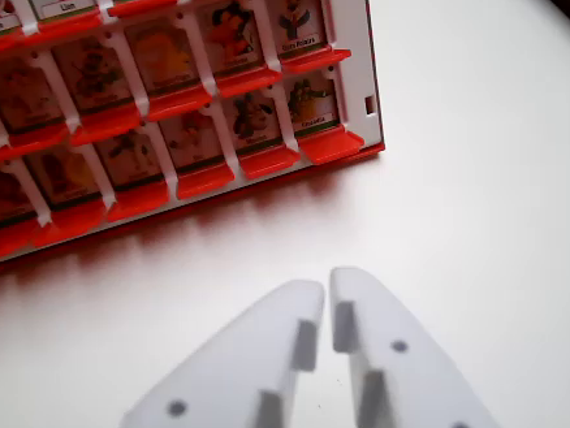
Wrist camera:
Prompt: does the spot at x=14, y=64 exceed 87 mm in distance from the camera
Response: Yes

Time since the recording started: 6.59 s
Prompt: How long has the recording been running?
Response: It has been running for 6.59 s.

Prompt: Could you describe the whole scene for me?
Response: A red and white game board with rows of small picture cards lies in the upper left on a plain white surface. Two pale gripper fingers, slightly blurry, reach in from the bottom. The rest of the surface is mostly empty, with a dark area in the top right corner.

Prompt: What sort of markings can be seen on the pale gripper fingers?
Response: They have small dark round spots that look like holes or screws.

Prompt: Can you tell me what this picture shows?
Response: A red and white plastic game board holding rows of small character cards sits on a white surface, with a pale gripper in the foreground.

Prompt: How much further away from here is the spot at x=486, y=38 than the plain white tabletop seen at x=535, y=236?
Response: Approximately 46 mm

